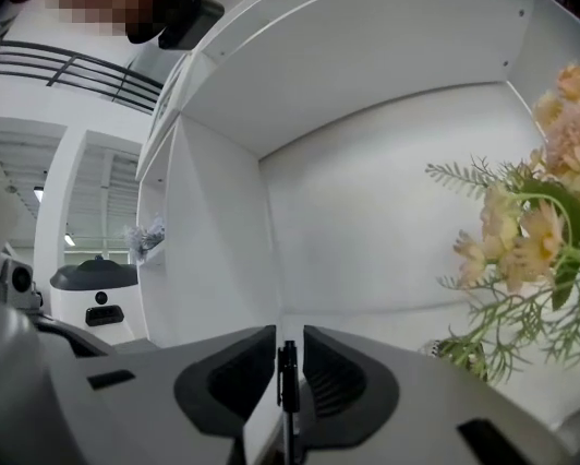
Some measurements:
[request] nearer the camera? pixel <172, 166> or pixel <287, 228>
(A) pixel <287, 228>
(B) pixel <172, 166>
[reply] B
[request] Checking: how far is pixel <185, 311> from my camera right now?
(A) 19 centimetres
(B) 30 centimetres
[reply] A
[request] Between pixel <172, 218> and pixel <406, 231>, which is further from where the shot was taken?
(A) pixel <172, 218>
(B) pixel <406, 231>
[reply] B
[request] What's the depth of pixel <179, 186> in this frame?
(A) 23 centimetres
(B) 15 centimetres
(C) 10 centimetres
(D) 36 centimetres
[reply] A
